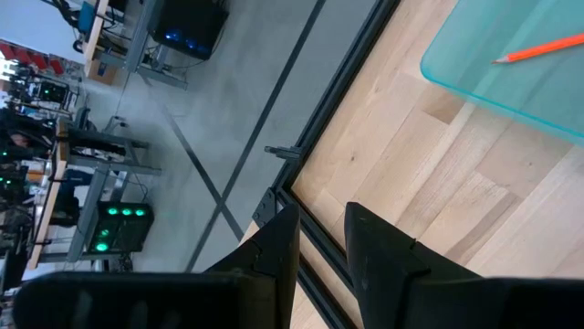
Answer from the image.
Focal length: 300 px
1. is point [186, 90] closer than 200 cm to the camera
no
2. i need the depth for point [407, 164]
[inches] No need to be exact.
~13 in
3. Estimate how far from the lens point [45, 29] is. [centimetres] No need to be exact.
~346 cm
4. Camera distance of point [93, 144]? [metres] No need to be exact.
~3.18 m
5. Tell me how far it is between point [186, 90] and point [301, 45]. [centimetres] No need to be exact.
~165 cm
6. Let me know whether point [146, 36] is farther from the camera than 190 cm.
yes
